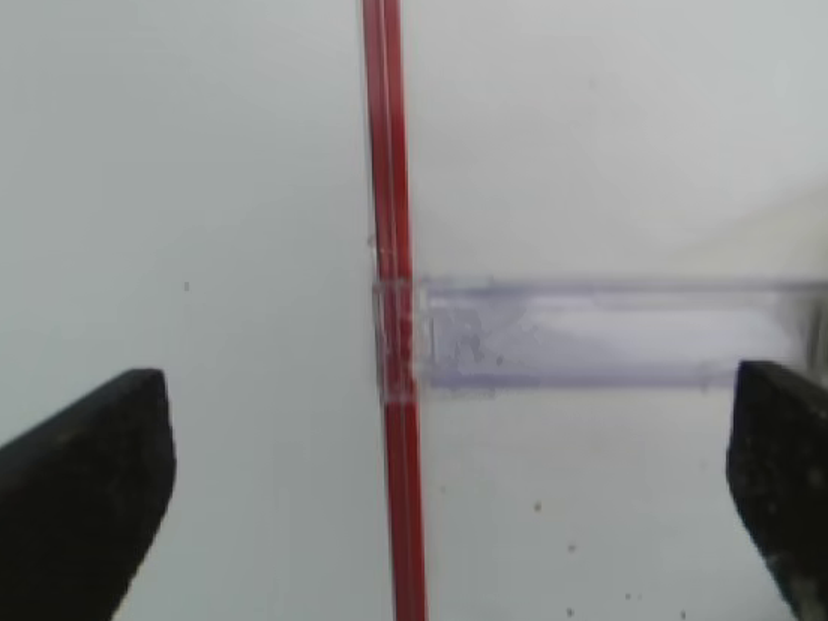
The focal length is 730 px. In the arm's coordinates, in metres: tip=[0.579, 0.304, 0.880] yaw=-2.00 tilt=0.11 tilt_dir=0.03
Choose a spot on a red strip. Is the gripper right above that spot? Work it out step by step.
Red strip: at (410, 483)
Where the gripper would land: (464, 244)
Offset right in the picture ~ -0.017 m
Offset up in the picture ~ -0.085 m
Picture right, in the arm's axes = (cos(yaw), sin(yaw)) = (cos(-2.00), sin(-2.00)) = (-0.416, -0.909)
Picture up, in the arm's axes = (-sin(yaw), cos(yaw)) = (0.909, -0.416)
Move = offset right * picture right + offset up * picture up = -0.017 * (-0.416, -0.909) + (-0.085) * (0.909, -0.416) = (-0.070, 0.051) m
New position = tip + move = (0.579, 0.304) + (-0.070, 0.051) = (0.509, 0.355) m
Length of the move = sqrt((-0.070)**2 + 0.051**2) = 0.087 m
Lined up (within 0.02 m)? 0.087 >= 0.02, so no
